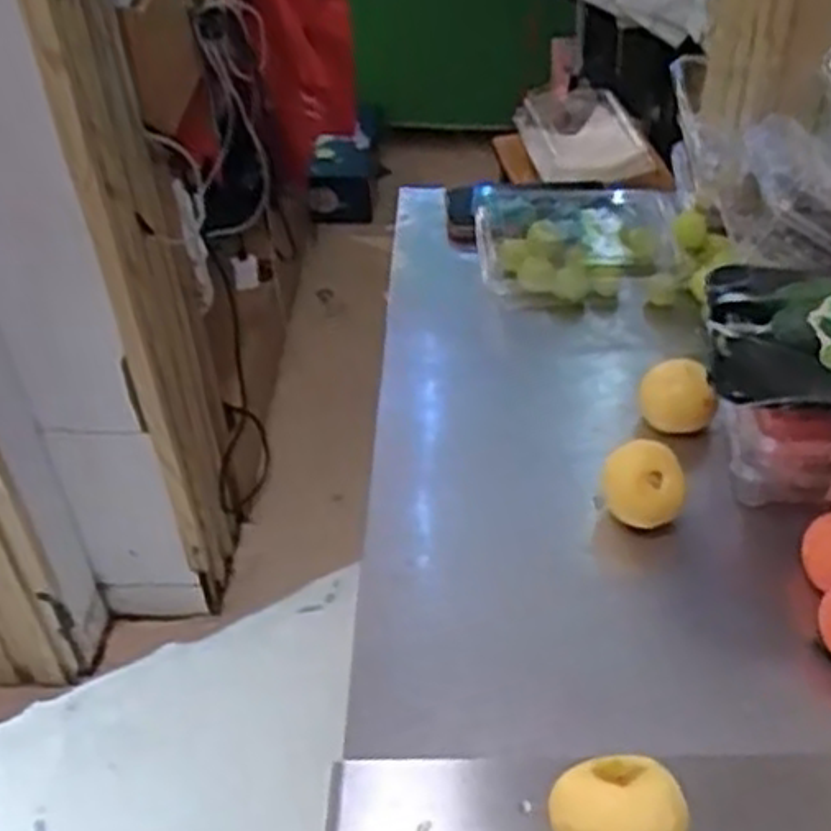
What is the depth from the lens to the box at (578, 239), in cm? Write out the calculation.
Opposite edges: (475, 248), (680, 252)
Physical span across the view ≈ 17.6 cm
Span in the image = √((680 - 475)² + (252 - 248)²) = 205 px
Focal length ≈ 1080 px
Depth = focal length × physical span / span in the image = 1080 × 17.6 / 205 = 92.7 cm
